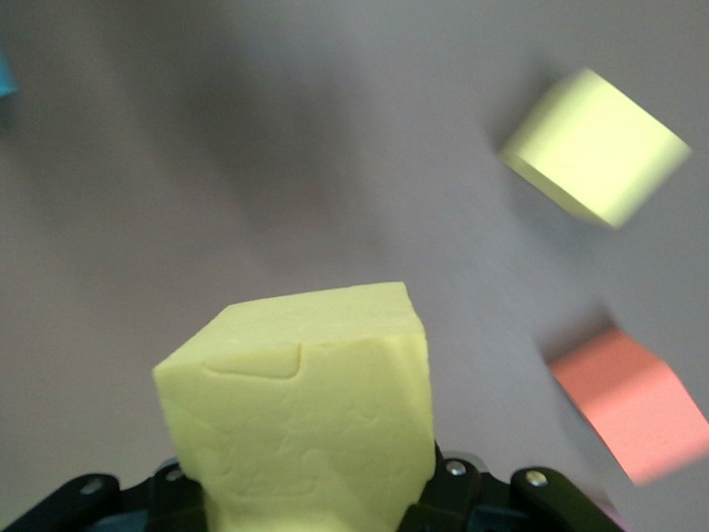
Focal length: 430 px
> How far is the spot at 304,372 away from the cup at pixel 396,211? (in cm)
I don't see any cup in this image.
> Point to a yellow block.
305,417
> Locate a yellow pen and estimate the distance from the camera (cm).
No yellow pen in view, so I can't say.
